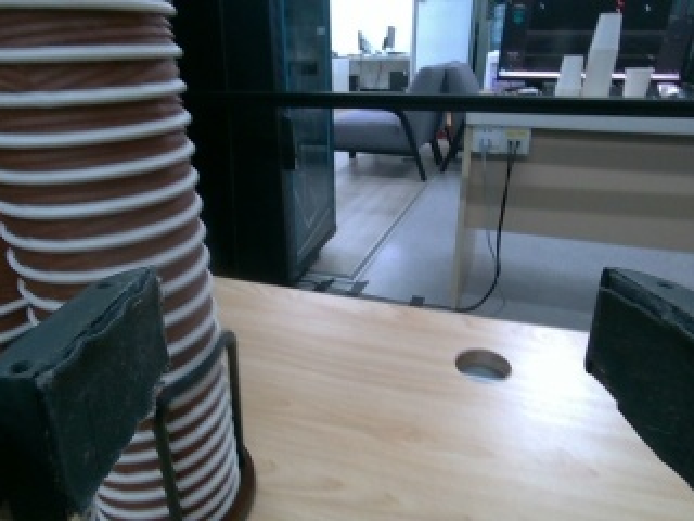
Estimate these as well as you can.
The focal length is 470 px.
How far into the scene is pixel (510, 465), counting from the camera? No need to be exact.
0.3 meters.

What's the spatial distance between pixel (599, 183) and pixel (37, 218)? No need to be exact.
1.6 meters.

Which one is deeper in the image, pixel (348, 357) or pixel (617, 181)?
Pixel (617, 181).

